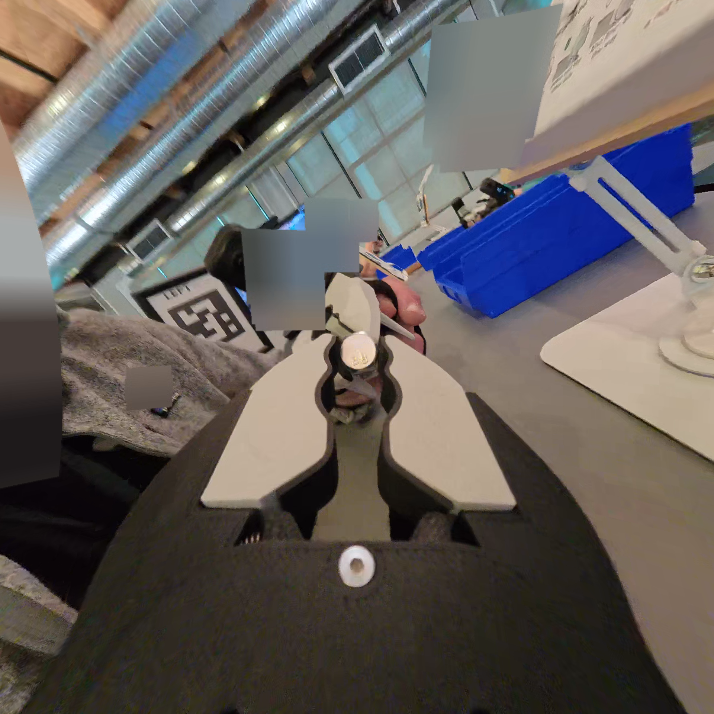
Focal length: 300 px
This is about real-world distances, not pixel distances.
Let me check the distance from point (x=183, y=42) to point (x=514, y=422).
about 3.24 m
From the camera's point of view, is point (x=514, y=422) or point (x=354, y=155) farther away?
point (x=354, y=155)
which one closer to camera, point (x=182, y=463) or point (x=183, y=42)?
point (x=182, y=463)
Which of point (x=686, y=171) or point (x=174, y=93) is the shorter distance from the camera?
point (x=686, y=171)
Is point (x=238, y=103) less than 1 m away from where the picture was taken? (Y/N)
N
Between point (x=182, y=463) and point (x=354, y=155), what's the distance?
about 5.61 m
